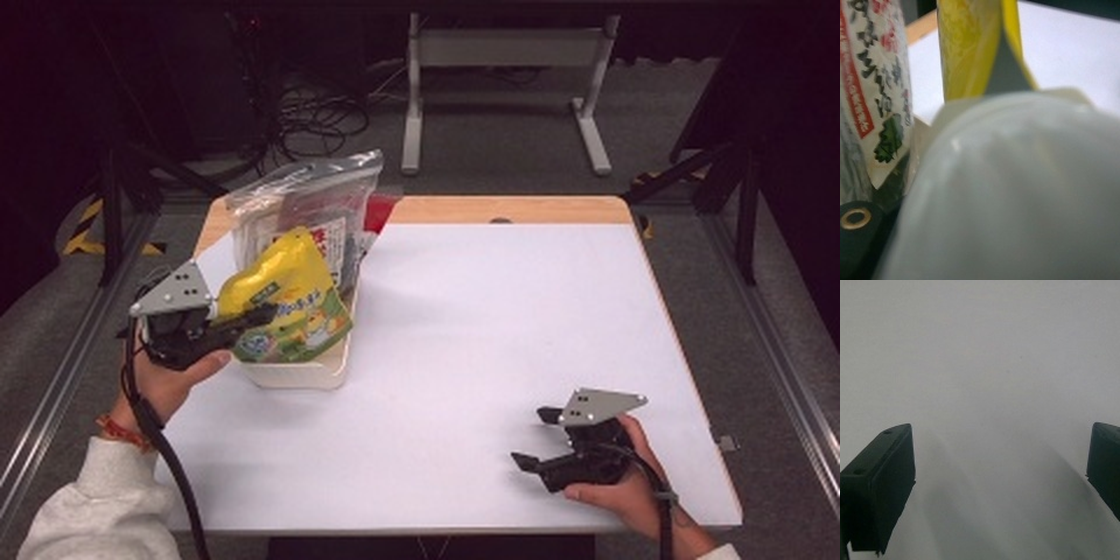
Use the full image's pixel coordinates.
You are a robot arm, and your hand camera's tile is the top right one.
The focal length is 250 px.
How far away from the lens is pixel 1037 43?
50.4cm

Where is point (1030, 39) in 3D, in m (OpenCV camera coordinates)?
(0.099, -0.200, 0.515)

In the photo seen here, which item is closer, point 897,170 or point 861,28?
point 861,28

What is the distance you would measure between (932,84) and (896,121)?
0.825 ft

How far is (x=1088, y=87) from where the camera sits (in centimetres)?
41.4

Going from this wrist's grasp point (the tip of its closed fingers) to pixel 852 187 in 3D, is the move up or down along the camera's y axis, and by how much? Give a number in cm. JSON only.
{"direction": "down", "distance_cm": 3.2}

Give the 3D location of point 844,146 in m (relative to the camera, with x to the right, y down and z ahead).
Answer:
(-0.074, 0.003, 0.130)

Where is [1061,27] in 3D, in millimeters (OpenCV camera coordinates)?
(169, -237, 552)

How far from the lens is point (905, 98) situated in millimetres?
189

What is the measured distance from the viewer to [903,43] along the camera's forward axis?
191 mm

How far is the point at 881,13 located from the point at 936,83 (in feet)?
0.891

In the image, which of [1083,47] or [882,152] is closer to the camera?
[882,152]

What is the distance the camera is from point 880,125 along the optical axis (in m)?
0.154

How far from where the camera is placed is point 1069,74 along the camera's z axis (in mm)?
437

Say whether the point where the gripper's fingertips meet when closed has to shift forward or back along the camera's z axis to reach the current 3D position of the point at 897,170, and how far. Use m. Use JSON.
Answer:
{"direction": "forward", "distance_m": 0.067}

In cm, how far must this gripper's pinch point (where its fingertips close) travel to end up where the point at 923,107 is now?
27.8

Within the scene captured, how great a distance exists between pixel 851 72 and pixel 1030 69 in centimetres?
36.5

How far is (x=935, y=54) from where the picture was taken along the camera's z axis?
47.3cm

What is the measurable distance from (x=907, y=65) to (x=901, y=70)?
22 mm

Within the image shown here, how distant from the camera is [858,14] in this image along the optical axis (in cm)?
12.1

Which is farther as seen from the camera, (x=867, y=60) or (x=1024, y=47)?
(x=1024, y=47)

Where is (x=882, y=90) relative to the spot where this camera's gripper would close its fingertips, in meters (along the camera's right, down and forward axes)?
(-0.053, -0.026, 0.044)

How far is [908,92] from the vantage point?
196 millimetres

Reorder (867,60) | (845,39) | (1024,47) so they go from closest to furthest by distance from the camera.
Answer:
(845,39) < (867,60) < (1024,47)

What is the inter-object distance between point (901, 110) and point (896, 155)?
0.033 metres

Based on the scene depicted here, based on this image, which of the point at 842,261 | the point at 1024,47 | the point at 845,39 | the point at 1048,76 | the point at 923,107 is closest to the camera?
the point at 842,261

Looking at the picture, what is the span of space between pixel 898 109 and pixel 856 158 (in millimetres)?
49
